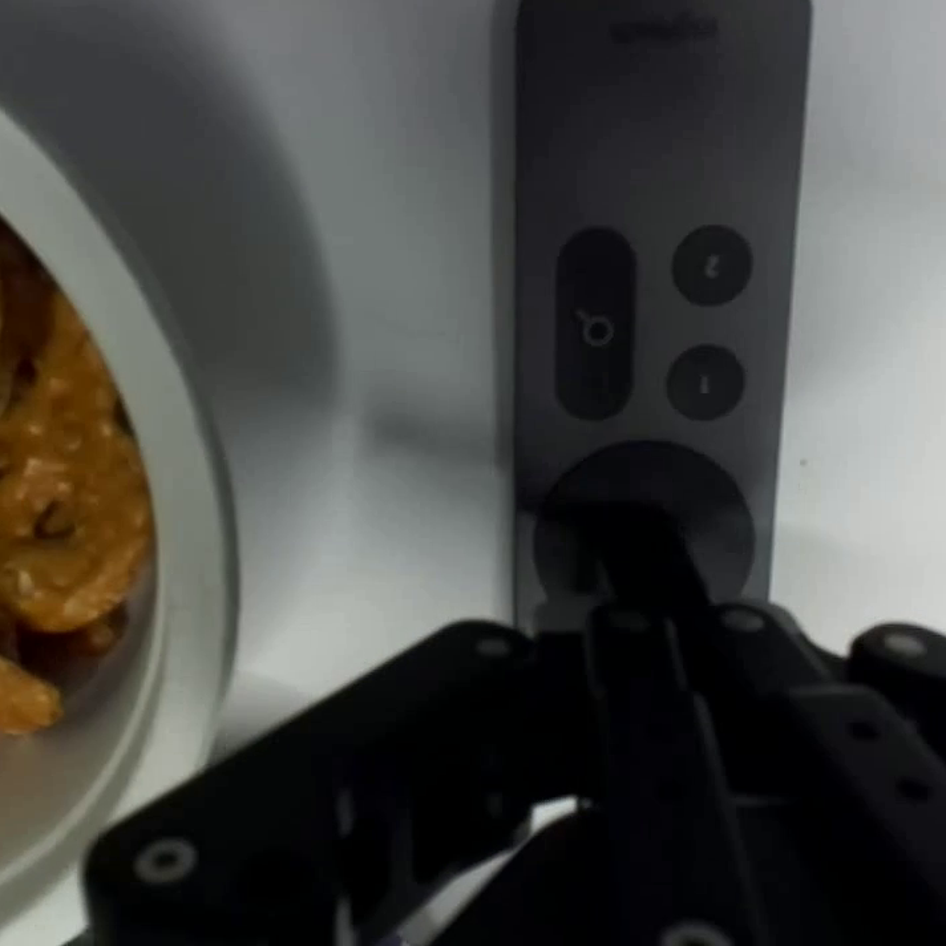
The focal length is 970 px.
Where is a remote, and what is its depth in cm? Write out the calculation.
Position in the image: (663, 137)
Edges: (509, 302), (790, 314)
Span in pixels = √((790 - 509)² + (314 - 302)²) = 281 px
Physical span ≈ 4.8 cm
Distance from the camera = focal length × physical span / span in pixels = 970 × 4.8 / 281 = 16.6 cm
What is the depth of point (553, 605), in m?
0.179
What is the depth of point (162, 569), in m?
0.130
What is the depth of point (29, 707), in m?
0.161
